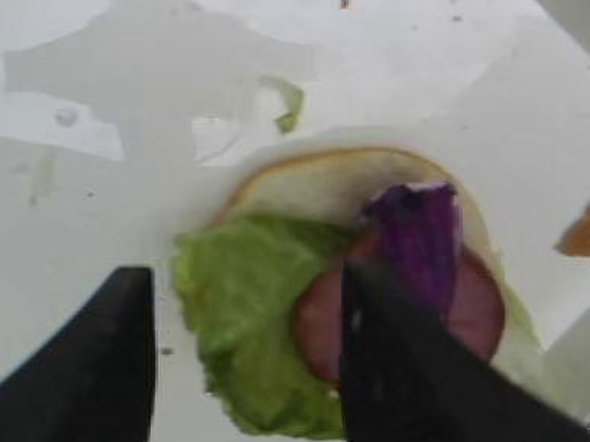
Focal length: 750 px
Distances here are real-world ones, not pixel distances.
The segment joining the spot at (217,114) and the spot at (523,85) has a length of 94 mm.
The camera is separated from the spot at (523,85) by 233 mm.
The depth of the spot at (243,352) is 202 mm.
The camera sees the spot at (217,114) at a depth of 219 mm.
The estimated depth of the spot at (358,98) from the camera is 225 mm.
